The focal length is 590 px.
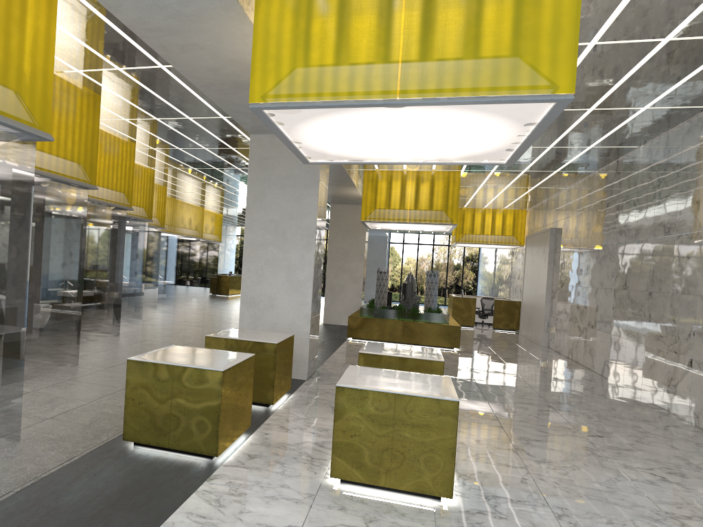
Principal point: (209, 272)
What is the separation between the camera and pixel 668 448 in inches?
358

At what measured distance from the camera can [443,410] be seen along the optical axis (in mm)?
6217

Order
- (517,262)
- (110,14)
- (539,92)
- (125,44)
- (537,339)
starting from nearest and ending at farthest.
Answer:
(539,92), (110,14), (125,44), (537,339), (517,262)

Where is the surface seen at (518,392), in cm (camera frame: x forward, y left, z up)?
(1284, -677, -264)

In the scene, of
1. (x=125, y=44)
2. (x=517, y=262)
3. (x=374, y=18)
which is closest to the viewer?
(x=374, y=18)

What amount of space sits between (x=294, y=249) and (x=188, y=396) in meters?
6.40

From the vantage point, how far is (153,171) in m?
22.9

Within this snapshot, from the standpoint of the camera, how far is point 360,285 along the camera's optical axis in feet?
84.6

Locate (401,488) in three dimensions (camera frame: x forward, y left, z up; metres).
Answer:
(6.36, -2.08, -2.34)

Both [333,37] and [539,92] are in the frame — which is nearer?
[539,92]

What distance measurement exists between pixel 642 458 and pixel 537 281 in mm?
17481

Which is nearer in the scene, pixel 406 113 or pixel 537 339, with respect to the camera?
pixel 406 113

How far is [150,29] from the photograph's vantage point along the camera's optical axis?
7487 mm

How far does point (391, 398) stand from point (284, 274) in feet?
21.9

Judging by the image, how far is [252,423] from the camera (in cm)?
904

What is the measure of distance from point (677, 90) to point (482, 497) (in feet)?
27.5

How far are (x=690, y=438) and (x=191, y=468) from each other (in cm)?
878

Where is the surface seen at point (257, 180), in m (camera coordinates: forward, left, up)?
(13.13, -1.10, 2.05)

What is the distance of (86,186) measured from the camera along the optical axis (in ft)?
40.6

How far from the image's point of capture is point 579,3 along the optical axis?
5.30m

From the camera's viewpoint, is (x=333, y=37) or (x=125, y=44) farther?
(x=125, y=44)

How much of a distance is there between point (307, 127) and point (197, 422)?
3.84 m

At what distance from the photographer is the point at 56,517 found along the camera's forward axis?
5.40 meters
